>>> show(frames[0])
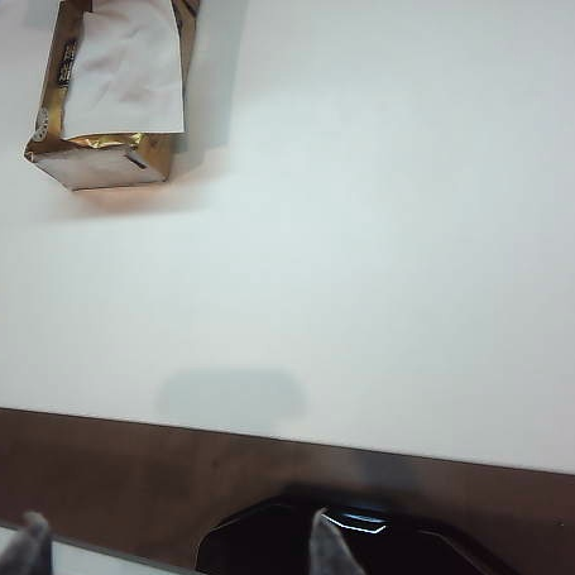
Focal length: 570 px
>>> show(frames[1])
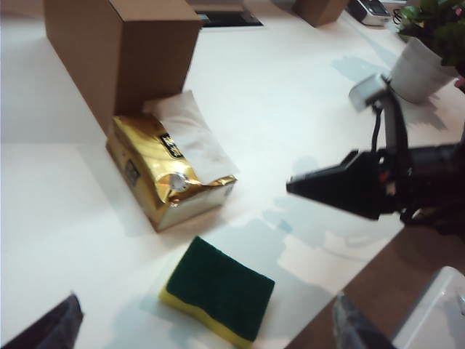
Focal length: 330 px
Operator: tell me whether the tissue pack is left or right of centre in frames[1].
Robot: left
